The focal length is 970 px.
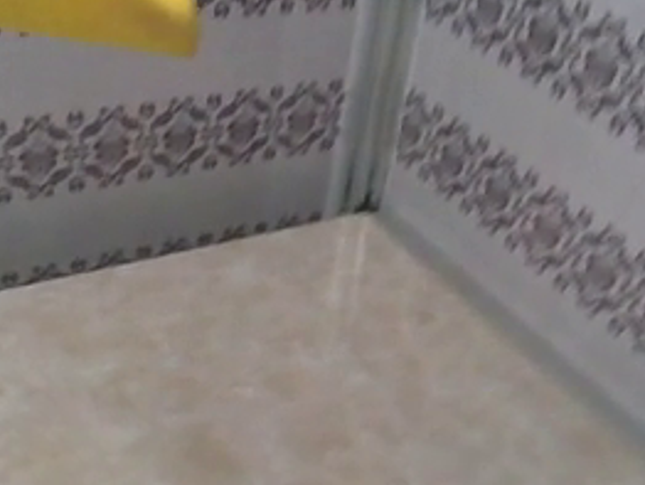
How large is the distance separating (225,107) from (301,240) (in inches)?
5.03

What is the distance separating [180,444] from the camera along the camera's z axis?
0.610 metres

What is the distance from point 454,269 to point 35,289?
348mm

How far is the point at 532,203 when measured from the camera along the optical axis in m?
0.771

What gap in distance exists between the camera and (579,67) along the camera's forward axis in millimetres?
712

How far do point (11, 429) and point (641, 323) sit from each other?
44.0cm

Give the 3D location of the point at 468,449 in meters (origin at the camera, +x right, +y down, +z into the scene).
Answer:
(0.098, 0.139, 0.642)

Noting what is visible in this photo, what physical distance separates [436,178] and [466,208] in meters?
0.044

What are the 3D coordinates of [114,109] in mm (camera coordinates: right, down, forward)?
(-163, -102, 773)

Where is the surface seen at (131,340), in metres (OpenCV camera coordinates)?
(-0.137, 0.071, 0.691)

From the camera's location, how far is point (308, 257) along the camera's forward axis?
0.816 metres

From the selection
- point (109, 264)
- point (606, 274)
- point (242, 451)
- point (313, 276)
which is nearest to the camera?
point (242, 451)

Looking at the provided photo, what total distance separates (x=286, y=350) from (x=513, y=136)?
0.817ft

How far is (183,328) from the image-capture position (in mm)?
711

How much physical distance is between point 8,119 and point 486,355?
15.68 inches

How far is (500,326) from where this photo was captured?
0.772 metres

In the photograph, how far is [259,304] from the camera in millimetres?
751

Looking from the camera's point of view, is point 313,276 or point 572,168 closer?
point 572,168

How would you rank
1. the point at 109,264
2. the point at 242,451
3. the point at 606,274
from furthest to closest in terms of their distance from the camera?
the point at 109,264 → the point at 606,274 → the point at 242,451

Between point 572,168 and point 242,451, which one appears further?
point 572,168

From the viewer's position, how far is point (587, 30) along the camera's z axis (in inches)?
27.55

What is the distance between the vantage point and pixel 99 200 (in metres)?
0.808

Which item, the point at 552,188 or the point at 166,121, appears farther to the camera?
the point at 166,121
